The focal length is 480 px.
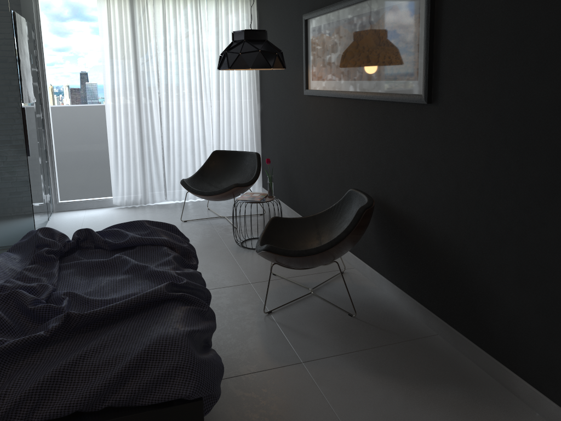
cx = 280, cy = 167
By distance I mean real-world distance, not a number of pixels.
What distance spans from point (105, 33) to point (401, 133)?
12.6 ft

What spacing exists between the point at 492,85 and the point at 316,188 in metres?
2.39

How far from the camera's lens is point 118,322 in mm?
2010

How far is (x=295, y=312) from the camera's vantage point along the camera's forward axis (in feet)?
10.3

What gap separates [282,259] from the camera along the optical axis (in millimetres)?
3012

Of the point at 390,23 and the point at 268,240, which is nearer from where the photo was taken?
the point at 390,23

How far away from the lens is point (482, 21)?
2.32m

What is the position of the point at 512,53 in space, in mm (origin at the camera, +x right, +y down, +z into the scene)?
(1038, -509, 2166)

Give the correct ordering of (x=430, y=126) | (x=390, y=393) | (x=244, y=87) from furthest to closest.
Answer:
(x=244, y=87) > (x=430, y=126) > (x=390, y=393)

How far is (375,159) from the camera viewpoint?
135 inches

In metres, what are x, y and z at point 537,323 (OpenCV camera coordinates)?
(1.14, 0.69, 2.14)

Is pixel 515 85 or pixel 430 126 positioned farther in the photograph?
pixel 430 126

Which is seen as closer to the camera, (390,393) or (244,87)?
(390,393)

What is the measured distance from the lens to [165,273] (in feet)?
7.62

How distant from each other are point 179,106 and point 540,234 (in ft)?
14.7

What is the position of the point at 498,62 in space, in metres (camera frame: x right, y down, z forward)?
(1.01, -0.48, 2.25)

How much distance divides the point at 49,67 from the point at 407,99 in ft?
13.9

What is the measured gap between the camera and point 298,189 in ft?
16.4

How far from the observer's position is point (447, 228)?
2694 millimetres

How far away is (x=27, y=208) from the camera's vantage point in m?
4.42

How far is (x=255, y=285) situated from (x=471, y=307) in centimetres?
156

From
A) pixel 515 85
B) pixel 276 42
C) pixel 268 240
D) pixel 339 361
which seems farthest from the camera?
pixel 276 42

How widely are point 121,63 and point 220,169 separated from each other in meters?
1.65
